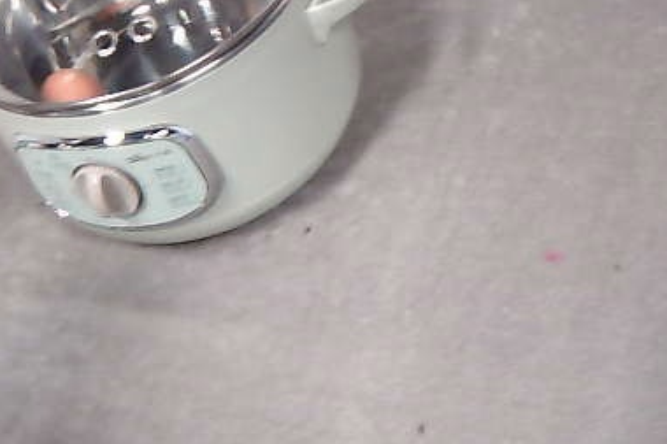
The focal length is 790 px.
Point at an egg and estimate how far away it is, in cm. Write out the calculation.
Position in the image: (71, 85)
Edge pixels: (44, 85), (99, 85)
Size in pixels = 99 - 44 = 55 px
True size ~ 3.6 cm
Depth = focal length * true size / size in pixels = 790 * 3.6 / 55 = 51.7 cm
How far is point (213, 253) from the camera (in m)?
0.53
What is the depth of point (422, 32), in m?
0.59
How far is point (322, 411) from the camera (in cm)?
45.4
